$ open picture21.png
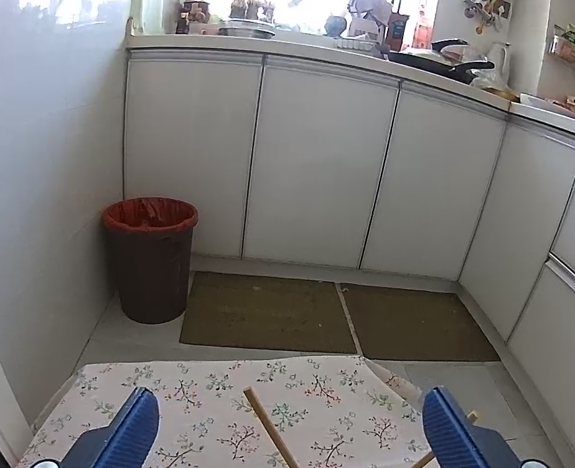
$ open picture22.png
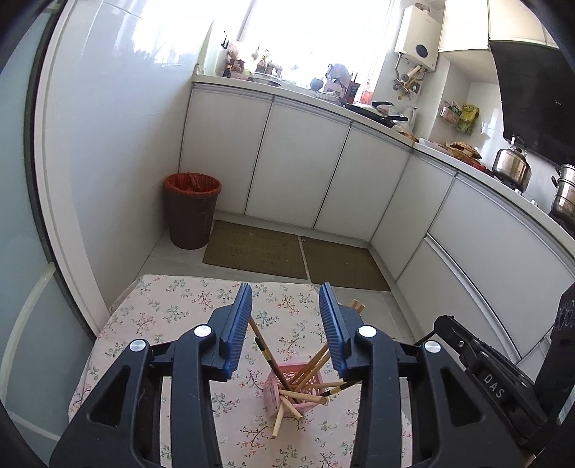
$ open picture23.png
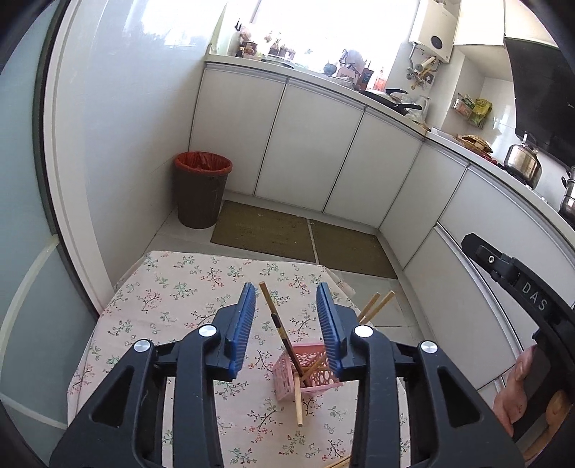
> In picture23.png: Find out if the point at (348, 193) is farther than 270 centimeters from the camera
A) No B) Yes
A) No
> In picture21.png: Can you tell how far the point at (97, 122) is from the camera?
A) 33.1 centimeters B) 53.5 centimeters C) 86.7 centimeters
C) 86.7 centimeters
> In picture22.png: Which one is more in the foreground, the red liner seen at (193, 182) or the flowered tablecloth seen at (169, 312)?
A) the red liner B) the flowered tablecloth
B) the flowered tablecloth
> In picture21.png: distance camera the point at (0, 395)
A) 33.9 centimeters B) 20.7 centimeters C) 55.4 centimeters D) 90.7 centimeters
A) 33.9 centimeters
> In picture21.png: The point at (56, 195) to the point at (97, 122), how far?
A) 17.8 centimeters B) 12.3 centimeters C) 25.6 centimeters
C) 25.6 centimeters
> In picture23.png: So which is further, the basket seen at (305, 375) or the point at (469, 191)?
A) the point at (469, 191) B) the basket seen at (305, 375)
A) the point at (469, 191)
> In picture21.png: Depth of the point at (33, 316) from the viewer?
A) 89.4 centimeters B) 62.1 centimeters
B) 62.1 centimeters
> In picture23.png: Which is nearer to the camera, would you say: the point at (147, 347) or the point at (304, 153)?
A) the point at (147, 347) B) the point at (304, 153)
A) the point at (147, 347)
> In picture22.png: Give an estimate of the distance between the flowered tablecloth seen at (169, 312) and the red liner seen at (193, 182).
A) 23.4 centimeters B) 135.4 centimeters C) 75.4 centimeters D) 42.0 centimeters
C) 75.4 centimeters
